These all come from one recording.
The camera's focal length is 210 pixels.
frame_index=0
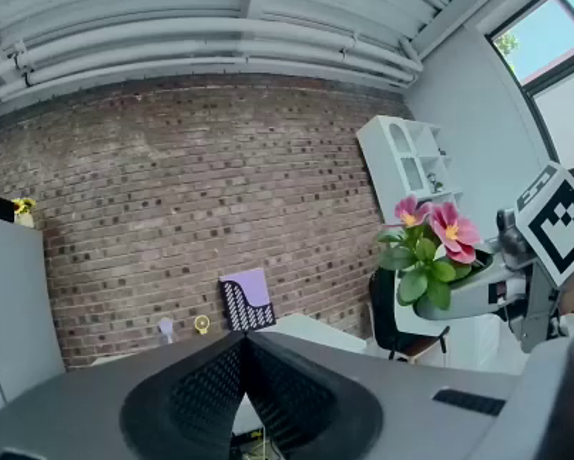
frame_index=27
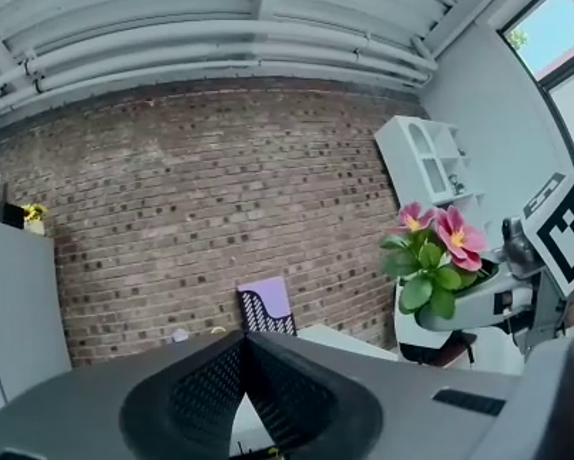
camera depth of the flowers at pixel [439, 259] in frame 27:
15.8 centimeters
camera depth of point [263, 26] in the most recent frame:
104.8 centimeters
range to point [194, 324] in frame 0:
107.6 centimeters
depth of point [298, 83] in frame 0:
169.8 centimeters
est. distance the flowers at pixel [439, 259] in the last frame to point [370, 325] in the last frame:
145.5 centimeters
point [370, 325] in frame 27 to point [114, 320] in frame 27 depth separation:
52.7 centimeters
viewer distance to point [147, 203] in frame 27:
104.1 centimeters
